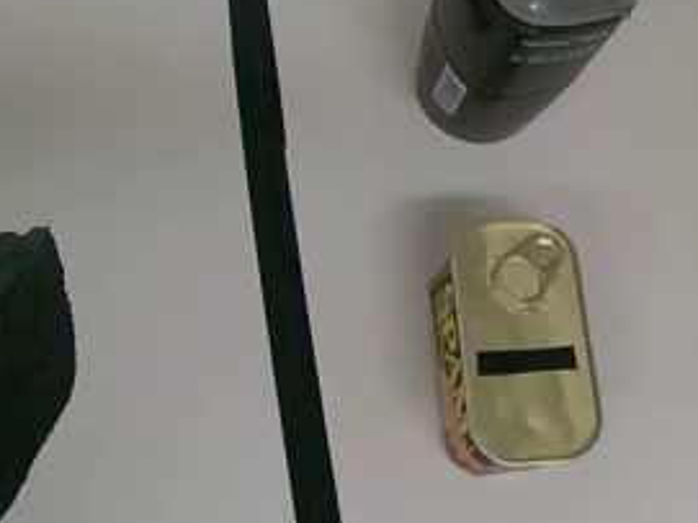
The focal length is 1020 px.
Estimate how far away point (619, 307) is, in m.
0.48
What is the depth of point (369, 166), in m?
0.47
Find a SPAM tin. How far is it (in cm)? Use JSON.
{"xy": [506, 300], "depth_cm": 41.6}
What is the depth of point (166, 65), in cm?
46.2
